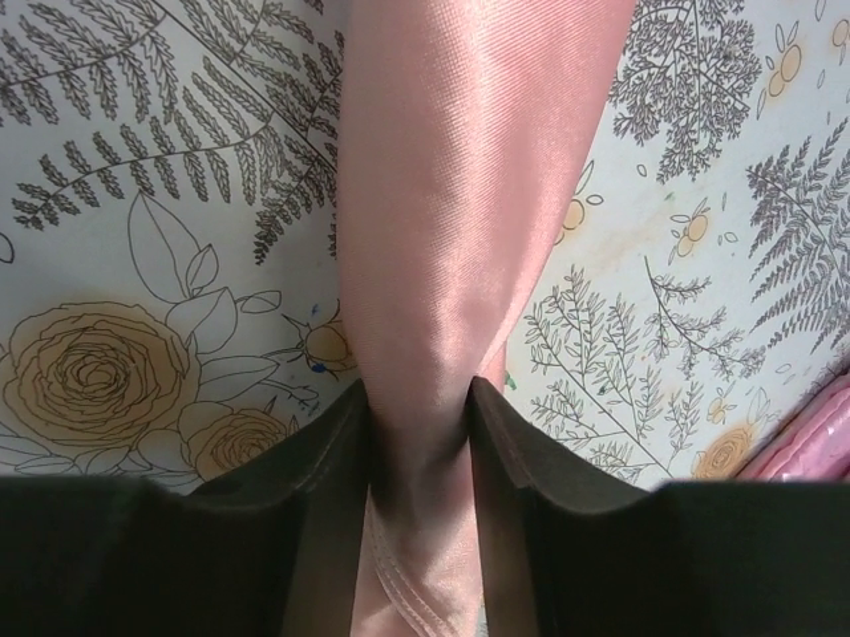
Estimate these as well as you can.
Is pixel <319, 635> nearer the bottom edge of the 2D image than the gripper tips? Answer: Yes.
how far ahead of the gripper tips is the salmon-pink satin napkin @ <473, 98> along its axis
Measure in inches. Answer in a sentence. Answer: The gripper's remaining advance to be level with the salmon-pink satin napkin @ <473, 98> is 0.9 inches.
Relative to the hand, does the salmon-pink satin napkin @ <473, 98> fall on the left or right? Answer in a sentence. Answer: In the photo, the salmon-pink satin napkin @ <473, 98> is found to the right of the gripper.
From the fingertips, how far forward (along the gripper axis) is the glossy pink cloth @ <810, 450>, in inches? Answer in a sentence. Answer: In the pointing direction, the distance still to close between the jaws and the glossy pink cloth @ <810, 450> is 1.9 inches.
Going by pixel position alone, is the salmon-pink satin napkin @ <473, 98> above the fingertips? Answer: Yes.
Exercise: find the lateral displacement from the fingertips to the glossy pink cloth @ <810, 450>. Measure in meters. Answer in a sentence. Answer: Measured sideways from the fingers, the position of the glossy pink cloth @ <810, 450> is 0.211 meters to the right.
